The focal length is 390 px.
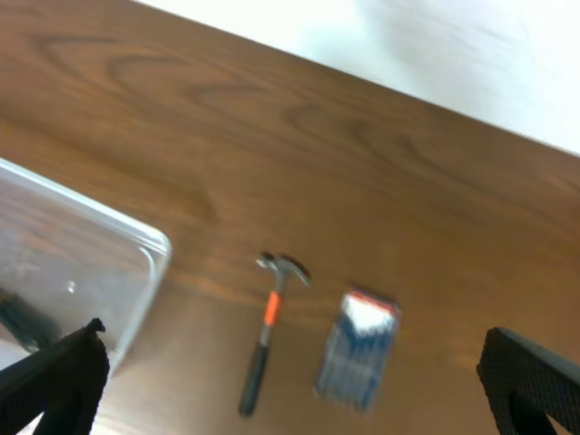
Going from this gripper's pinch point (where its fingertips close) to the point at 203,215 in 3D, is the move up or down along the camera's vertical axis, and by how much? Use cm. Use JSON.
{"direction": "up", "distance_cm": 3.7}

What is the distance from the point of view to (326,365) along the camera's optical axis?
1.562ft

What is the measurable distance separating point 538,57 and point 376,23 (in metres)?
0.190

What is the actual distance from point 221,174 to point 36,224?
22.3 cm

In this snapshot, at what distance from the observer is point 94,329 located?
1.436ft

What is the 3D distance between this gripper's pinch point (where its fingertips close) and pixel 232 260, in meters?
0.398

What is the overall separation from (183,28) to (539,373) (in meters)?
0.582

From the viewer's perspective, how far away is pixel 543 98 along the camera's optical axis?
0.510m

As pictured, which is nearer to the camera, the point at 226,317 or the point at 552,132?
the point at 226,317

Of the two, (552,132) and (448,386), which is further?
(552,132)

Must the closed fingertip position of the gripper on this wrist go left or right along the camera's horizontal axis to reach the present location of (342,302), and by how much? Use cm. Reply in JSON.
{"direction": "right", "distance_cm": 6.7}

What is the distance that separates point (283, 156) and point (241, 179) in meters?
0.065

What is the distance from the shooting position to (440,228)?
541 mm

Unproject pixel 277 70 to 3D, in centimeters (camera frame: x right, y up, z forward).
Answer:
(-1.8, 20.6, 54.9)

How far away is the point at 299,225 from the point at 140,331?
22.8 cm

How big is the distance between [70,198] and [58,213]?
0.071 ft

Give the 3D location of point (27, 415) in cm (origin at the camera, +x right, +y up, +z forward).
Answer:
(-4.8, -3.6, 7.1)

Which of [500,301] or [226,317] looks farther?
[500,301]

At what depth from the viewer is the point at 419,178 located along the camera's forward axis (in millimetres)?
551

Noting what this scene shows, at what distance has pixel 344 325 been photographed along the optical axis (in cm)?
48.9

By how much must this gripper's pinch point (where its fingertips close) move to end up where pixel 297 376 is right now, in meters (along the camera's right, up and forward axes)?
(0.010, -0.156, 0.375)

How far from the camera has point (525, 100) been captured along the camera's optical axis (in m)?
0.524

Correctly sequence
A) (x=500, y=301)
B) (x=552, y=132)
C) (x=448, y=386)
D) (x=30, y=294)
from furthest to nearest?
(x=552, y=132) > (x=500, y=301) > (x=448, y=386) > (x=30, y=294)

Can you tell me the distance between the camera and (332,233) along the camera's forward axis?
51.4cm

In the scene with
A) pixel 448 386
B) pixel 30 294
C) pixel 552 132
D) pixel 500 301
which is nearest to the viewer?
pixel 30 294

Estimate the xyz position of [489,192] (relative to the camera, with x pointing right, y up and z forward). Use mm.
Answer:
(290, 36, 565)

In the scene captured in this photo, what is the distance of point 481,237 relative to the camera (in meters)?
0.548
